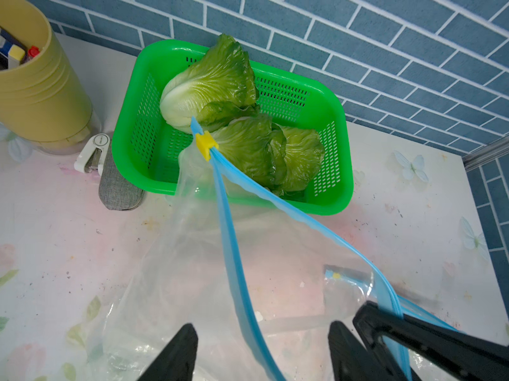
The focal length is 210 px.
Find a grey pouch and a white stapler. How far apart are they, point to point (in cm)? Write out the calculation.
Grey pouch: pixel (118, 188), depth ≈ 32.8 cm
White stapler: pixel (92, 153), depth ≈ 34.4 cm
Gap in the image plane ≈ 7.6 cm
Depth gap = 34.4 - 32.8 = 1.6 cm
Straight-line distance = √(gap in the image plane² + depth gap²) = √(7.6² + 1.6²) = 7.8 cm
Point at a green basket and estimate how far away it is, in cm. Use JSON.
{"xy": [337, 198], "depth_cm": 36.5}
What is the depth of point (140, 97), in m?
0.325
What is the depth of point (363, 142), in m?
0.559
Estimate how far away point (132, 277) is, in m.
0.327
